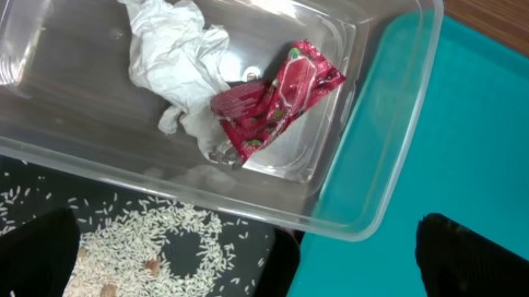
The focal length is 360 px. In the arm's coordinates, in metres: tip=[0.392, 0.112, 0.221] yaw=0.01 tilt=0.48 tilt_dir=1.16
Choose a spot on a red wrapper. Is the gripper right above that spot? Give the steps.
Red wrapper: pixel (259, 107)
Where the gripper would land: (198, 137)
Gap right in the picture ≈ 0.048 m
Gap up in the picture ≈ 0.026 m
Picture right, in the arm's axes = (cos(yaw), sin(yaw)) = (cos(0.01), sin(0.01)) = (1.000, 0.010)
Picture up, in the arm's axes = (-sin(yaw), cos(yaw)) = (-0.010, 1.000)
Move = gap right × picture right + gap up × picture up = 0.048 × (1.000, 0.010) + 0.026 × (-0.010, 1.000) = (0.048, 0.026) m
Target = tip + move = (0.392, 0.112) + (0.048, 0.026) = (0.440, 0.138) m
Length of the move = √(0.048² + 0.026²) = 0.055 m
Lined up (within 0.02 m)? 0.055 ≥ 0.02, so no
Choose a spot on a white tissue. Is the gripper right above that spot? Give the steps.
White tissue: pixel (176, 50)
Where the gripper would land: (198, 137)
Gap right in the picture ≈ -0.017 m
Gap up in the picture ≈ 0.068 m
Picture right, in the arm's axes = (cos(yaw), sin(yaw)) = (cos(0.01), sin(0.01)) = (1.000, 0.010)
Picture up, in the arm's axes = (-sin(yaw), cos(yaw)) = (-0.010, 1.000)
Move = gap right × picture right + gap up × picture up = -0.017 × (1.000, 0.010) + 0.068 × (-0.010, 1.000) = (-0.018, 0.068) m
Target = tip + move = (0.392, 0.112) + (-0.018, 0.068) = (0.374, 0.180) m
Length of the move = √((-0.018)² + 0.068²) = 0.070 m
Lined up (within 0.02 m)? 0.070 ≥ 0.02, so no
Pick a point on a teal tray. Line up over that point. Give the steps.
Teal tray: pixel (502, 165)
Where the gripper would land: (198, 137)
Gap right in the picture ≈ 0.332 m
Gap up in the picture ≈ -0.039 m
Picture right, in the arm's axes = (cos(yaw), sin(yaw)) = (cos(0.01), sin(0.01)) = (1.000, 0.010)
Picture up, in the arm's axes = (-sin(yaw), cos(yaw)) = (-0.010, 1.000)
Move = gap right × picture right + gap up × picture up = 0.332 × (1.000, 0.010) + (-0.039) × (-0.010, 1.000) = (0.332, -0.036) m
Target = tip + move = (0.392, 0.112) + (0.332, -0.036) = (0.724, 0.076) m
Length of the move = √(0.332² + (-0.036)²) = 0.334 m
Lined up before moving (within 0.02 m)? 0.334 ≥ 0.02, so no
